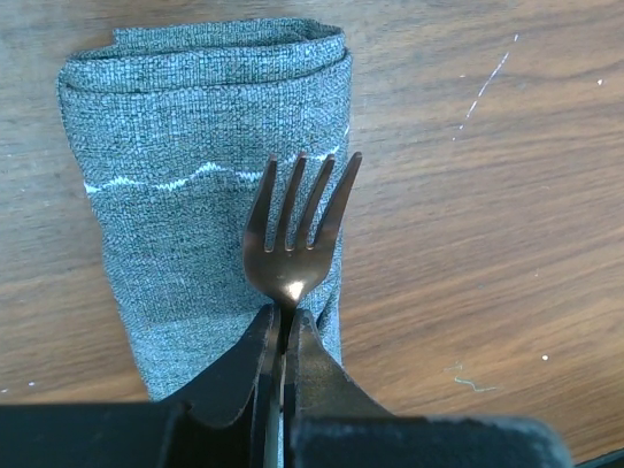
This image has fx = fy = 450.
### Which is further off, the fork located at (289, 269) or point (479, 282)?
Looks like point (479, 282).

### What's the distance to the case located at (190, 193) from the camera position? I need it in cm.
13 centimetres or so.

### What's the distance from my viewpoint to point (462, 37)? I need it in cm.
16 centimetres.

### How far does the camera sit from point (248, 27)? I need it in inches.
Estimated at 5 inches.

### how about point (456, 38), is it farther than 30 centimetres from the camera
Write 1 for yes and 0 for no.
0

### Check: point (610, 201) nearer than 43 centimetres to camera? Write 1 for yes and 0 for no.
1

